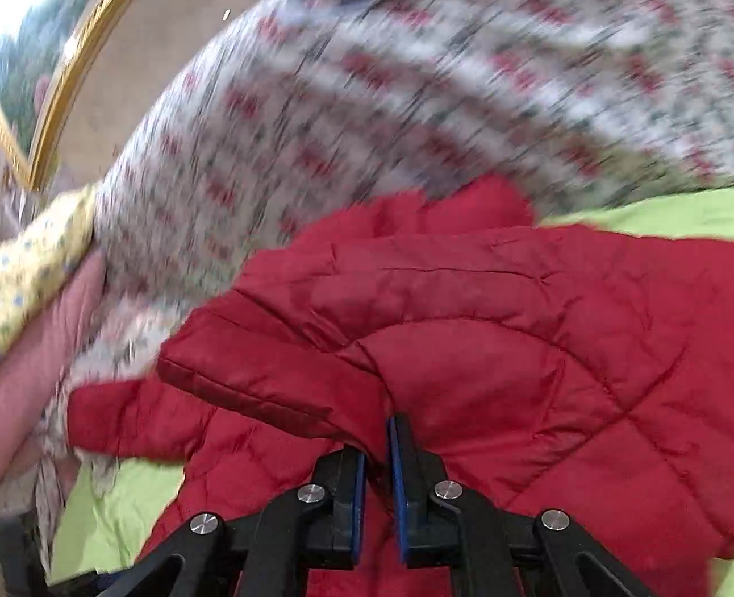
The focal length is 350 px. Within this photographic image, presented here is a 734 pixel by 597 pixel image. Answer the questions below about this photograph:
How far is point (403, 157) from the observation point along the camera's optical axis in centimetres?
34.9

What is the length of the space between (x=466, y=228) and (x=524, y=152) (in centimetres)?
10.8

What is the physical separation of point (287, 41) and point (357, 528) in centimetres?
40.8

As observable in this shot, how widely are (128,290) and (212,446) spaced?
53.7cm

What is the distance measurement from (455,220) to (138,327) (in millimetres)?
601

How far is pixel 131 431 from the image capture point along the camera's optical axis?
44.7cm

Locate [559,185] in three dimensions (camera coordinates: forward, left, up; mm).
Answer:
(307, -195, 120)

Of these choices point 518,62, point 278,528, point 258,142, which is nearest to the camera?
point 278,528

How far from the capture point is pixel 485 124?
296 millimetres

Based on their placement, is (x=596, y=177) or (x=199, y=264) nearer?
(x=596, y=177)

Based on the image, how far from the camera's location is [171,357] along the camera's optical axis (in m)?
0.101

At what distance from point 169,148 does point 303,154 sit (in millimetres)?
221

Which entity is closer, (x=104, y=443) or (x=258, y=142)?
(x=258, y=142)

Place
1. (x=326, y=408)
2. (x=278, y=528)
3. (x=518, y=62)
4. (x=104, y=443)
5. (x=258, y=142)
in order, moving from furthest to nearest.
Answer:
(x=104, y=443), (x=258, y=142), (x=518, y=62), (x=326, y=408), (x=278, y=528)

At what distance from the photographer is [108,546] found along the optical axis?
0.965 feet

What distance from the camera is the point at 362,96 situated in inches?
12.31

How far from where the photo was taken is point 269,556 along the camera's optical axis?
0.174 feet

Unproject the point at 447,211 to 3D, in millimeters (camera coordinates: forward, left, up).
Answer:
(308, -73, 80)

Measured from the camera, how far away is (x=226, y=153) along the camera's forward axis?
1.296ft

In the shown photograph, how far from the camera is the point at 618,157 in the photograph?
25.6cm

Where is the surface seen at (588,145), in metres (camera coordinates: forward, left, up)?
(0.265, -0.210, 0.153)

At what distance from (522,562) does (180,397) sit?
43.6cm
